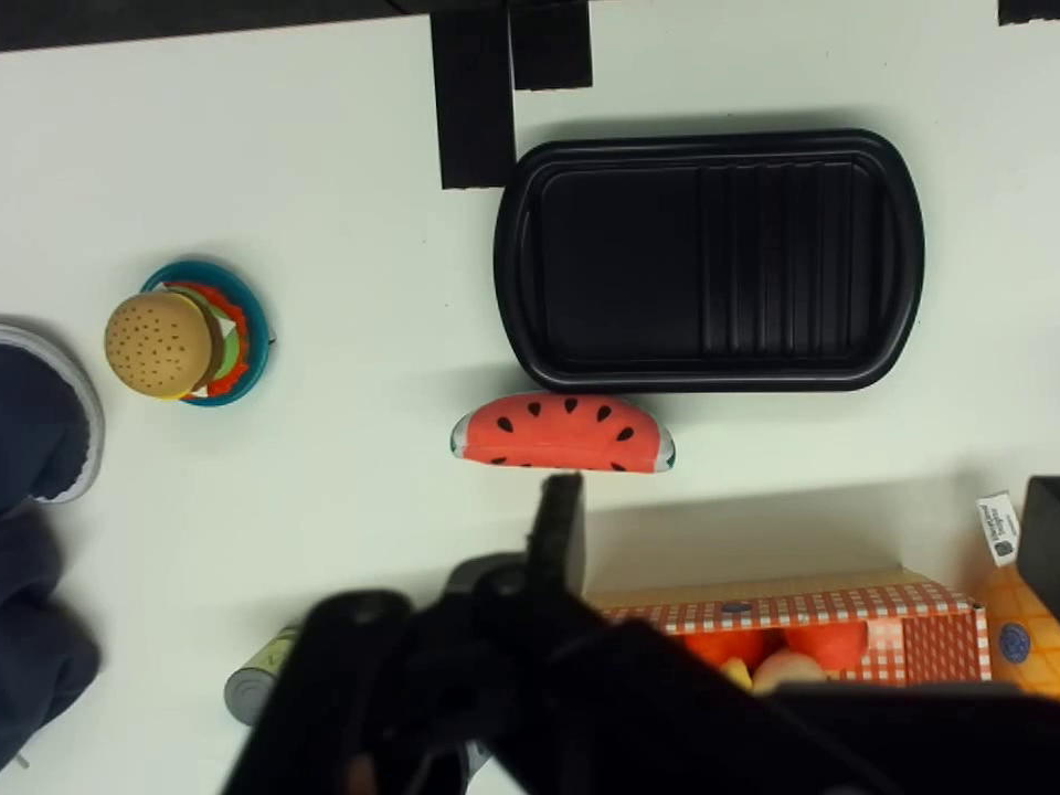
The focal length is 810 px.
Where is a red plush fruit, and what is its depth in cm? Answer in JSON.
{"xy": [833, 644], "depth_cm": 50.3}
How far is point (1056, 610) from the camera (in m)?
0.146
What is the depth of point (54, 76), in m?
0.539
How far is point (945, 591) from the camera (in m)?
0.463
